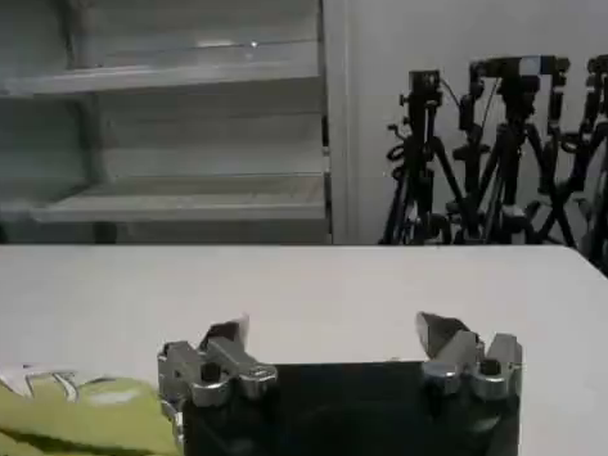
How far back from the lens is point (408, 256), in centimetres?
63.7
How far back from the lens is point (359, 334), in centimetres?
45.0
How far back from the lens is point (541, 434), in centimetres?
30.6
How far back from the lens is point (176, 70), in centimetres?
110.6
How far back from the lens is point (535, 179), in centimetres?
126.8
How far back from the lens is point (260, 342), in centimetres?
45.2
